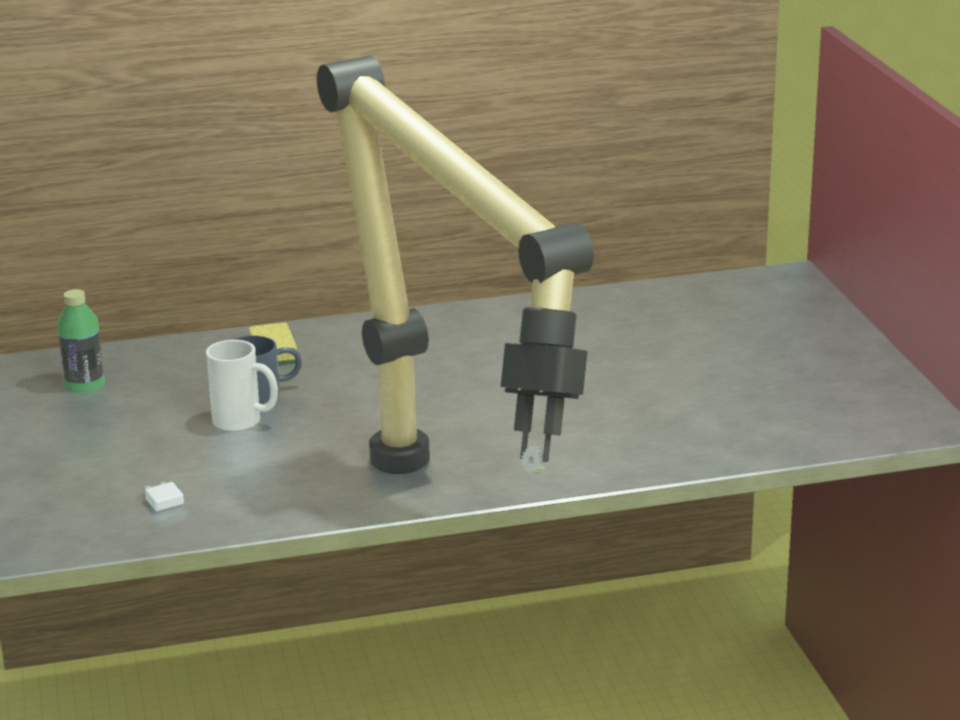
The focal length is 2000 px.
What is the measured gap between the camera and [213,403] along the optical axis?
2891 millimetres

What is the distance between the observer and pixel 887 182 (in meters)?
3.06

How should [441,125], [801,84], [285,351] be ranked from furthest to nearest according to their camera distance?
[801,84]
[441,125]
[285,351]

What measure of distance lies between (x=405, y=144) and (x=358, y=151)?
10.2 cm

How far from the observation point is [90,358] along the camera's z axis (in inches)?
117.85

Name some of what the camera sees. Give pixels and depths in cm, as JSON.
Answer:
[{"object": "mug", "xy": [236, 385], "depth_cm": 286.4}, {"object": "gear", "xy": [533, 460], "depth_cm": 245.4}]

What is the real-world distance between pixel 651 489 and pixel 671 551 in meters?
1.20

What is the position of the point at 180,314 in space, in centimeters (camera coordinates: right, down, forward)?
(-51.6, -7.8, 344.2)

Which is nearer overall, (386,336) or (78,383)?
(386,336)

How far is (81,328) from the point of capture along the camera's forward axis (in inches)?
116.83

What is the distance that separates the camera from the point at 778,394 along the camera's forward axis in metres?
2.97

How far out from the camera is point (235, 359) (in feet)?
9.57

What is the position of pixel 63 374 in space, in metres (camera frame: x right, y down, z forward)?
(-0.629, 0.022, 3.017)

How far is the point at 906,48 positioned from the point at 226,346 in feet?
14.82

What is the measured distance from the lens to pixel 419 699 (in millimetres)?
3561

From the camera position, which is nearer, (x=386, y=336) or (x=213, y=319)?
(x=386, y=336)

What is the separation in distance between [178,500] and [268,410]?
0.25 meters

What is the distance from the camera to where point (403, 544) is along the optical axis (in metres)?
3.75
